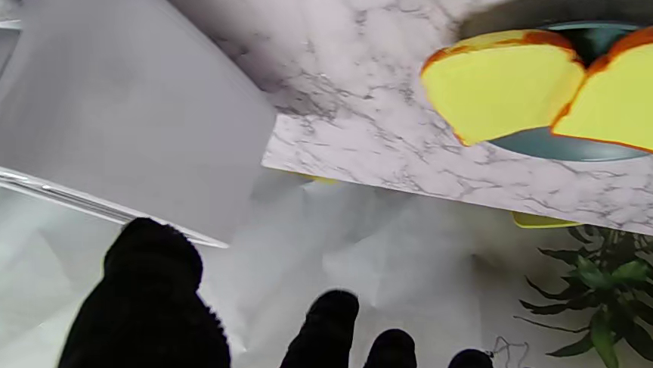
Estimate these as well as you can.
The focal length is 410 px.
> Find the distance between the surface at (146,90) and the camera.
[a] 0.312 metres
[b] 0.609 metres
[c] 0.082 metres
[d] 0.159 metres
a
> I want to know how far the surface at (472,15) is from the camera.
[a] 0.530 metres
[b] 0.127 metres
[c] 0.259 metres
c
> the depth at the surface at (627,342)?
[a] 0.409 metres
[b] 0.239 metres
[c] 0.140 metres
[d] 0.700 metres
d
> What depth would a depth sensor at the camera report for the surface at (578,321)?
[a] 0.748 metres
[b] 1.584 metres
a
> From where this photo was taken, how far away is the surface at (538,297)?
[a] 0.796 metres
[b] 1.612 metres
a
> In this picture, how far from the camera is the surface at (453,326)?
[a] 0.372 metres
[b] 0.816 metres
b
> I'd like the distance from the camera to the surface at (311,165).
[a] 0.656 metres
[b] 0.298 metres
a
